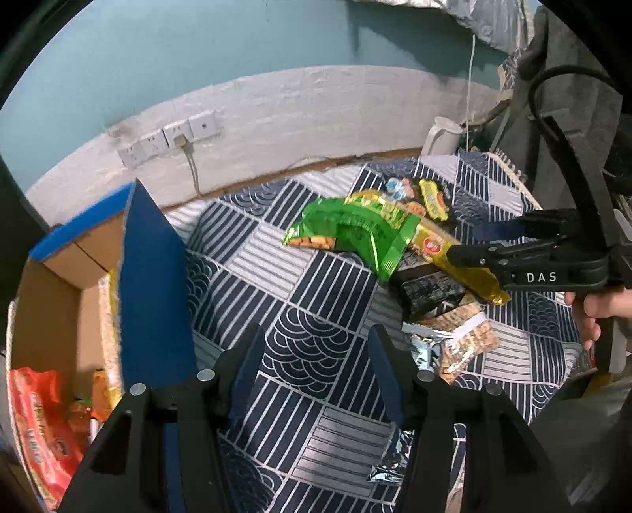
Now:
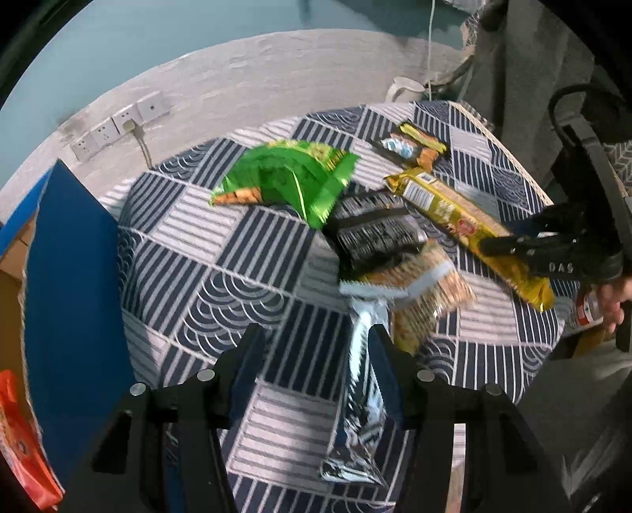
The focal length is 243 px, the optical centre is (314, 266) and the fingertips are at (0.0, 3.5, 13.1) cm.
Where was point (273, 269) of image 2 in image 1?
[341, 310]
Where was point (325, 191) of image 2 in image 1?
[392, 248]
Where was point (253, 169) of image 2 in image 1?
[332, 221]
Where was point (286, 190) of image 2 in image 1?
[361, 244]
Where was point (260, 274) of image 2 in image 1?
[329, 313]
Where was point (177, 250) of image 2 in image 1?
[254, 284]
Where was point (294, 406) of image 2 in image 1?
[352, 425]
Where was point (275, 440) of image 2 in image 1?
[334, 452]
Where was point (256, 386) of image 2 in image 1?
[321, 407]
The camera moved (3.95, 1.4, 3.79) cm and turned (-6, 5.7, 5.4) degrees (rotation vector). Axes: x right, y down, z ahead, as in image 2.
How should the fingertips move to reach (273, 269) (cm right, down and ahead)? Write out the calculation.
Match in image 1: (341, 310)
Lens distortion: small
Without the rotation = (341, 310) rotated by (6, -5.7, -5.4) degrees = (319, 282)
Disparity in x = 319 - 273 = 46 px
Pixels from centre = 319 - 314 = 5 px
Depth = (focal length × move right - pixels from centre × move ahead) / disparity = (243 × 3.95 - 5 × 3.79) / 46 = (959.85 - 18.95) / 46 = 940.9 / 46 = 20.5 cm
Right of the camera = (x - centre x) × depth / focal length = (273 - 314) × 20.5 / 243 = -3.5 cm
Down from the camera = (y - centre y) × depth / focal length = (269 - 266) × 20.5 / 243 = 0.3 cm
Offset = (right, down, depth) - fingertips = (-3.5, 0.3, 20.5) - (0.0, 3.5, 13.1) = (-3.5, -3.2, 7.4) cm
Between the fingers? no
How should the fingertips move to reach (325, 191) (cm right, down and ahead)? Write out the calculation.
Match in image 1: (392, 248)
Lens distortion: too large to triangulate
Estimated depth ≈ 17.3 cm
Right of the camera ≈ 0.8 cm
Down from the camera ≈ -5.5 cm
Offset = (right, down, depth) - fingertips = (0.8, -5.5, 17.3) - (0.0, 3.5, 13.1) = (0.8, -9.0, 4.2) cm
Between the fingers? no
